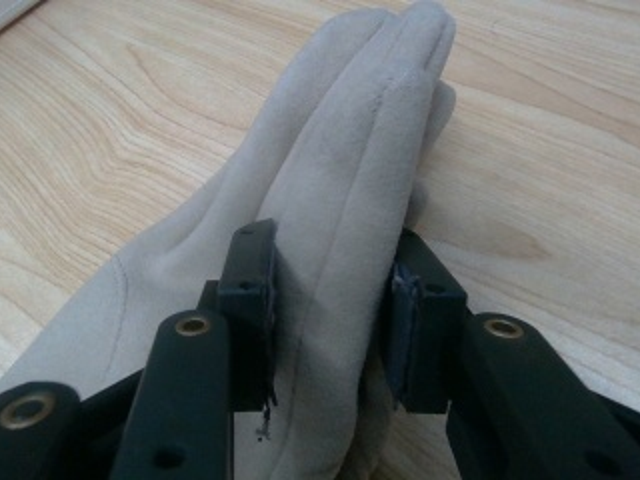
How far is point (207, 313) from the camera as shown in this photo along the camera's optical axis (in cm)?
7.1

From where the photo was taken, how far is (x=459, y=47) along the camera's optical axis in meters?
0.173

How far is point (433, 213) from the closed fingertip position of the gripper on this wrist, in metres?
0.047

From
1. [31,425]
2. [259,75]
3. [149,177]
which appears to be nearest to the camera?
[31,425]

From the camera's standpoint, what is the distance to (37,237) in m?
0.146

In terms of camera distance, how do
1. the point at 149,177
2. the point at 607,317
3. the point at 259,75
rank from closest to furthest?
the point at 607,317 → the point at 149,177 → the point at 259,75

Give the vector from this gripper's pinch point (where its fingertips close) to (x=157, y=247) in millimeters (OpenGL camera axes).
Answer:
(-49, 4, -18)

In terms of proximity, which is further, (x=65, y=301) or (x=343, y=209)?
(x=65, y=301)

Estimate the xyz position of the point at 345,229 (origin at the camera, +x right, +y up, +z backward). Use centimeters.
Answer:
(0.5, 0.2, -8.9)

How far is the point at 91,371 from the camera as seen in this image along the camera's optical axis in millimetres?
104

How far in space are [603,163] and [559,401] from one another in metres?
0.112

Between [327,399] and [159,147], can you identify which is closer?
[327,399]

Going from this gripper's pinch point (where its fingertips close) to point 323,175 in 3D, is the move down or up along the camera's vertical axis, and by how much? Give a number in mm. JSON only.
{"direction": "up", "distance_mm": 20}

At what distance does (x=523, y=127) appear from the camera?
15.2cm

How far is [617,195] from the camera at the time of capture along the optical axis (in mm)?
137

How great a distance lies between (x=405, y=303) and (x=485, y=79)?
11.8 centimetres

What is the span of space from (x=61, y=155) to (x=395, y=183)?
0.466ft

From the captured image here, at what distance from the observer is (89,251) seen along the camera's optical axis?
0.142 meters

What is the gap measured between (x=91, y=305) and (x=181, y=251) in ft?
0.098

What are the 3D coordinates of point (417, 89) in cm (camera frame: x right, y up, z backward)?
(1.9, 3.0, -9.0)

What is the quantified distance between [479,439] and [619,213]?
0.101 metres

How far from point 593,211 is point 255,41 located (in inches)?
5.62

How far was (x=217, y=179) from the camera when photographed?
13.9cm

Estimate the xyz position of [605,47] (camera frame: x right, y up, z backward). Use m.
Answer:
(0.102, 0.070, -0.166)

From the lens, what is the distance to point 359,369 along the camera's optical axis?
0.288 feet

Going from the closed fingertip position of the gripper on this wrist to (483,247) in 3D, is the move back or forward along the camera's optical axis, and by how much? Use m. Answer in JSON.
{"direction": "forward", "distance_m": 0.019}

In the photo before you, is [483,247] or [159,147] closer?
[483,247]
